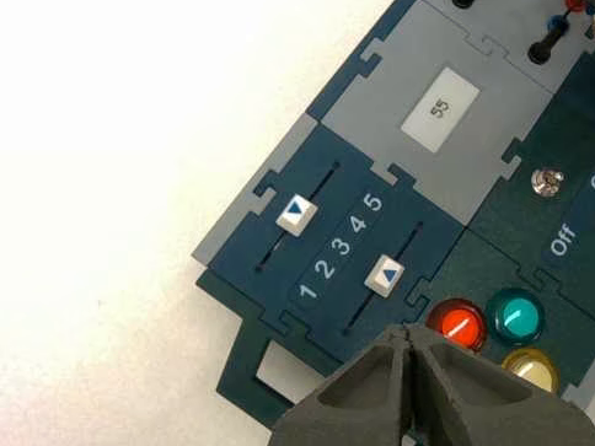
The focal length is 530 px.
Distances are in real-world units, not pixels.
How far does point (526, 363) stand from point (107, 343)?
262 millimetres

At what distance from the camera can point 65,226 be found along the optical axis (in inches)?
14.90

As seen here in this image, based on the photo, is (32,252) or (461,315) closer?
(461,315)

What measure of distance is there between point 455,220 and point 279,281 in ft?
0.33

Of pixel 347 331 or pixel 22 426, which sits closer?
pixel 347 331

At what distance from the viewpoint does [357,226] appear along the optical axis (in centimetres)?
28.8

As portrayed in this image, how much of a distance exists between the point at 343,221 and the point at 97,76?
22.2 centimetres

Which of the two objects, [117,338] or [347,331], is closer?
[347,331]

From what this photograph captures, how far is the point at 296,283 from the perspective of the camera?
0.922ft

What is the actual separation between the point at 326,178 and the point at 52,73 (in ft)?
0.74

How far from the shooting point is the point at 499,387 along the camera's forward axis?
0.09 metres

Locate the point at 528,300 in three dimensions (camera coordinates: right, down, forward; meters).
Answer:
(0.124, 0.041, 0.270)

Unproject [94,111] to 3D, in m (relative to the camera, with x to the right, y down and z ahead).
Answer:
(-0.138, -0.077, 0.395)

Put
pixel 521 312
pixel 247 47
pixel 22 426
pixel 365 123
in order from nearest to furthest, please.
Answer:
pixel 521 312
pixel 365 123
pixel 22 426
pixel 247 47

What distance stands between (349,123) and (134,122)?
16.9cm

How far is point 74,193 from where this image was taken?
1.256ft

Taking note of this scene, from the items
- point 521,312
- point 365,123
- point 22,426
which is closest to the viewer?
point 521,312

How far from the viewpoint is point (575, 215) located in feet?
0.94

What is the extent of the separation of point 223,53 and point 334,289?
21.3cm

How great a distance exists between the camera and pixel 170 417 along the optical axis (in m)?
0.35

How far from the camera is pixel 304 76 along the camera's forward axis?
40.0cm

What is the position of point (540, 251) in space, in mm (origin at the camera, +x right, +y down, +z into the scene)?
(137, 16, 284)

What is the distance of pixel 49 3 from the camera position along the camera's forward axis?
1.351ft
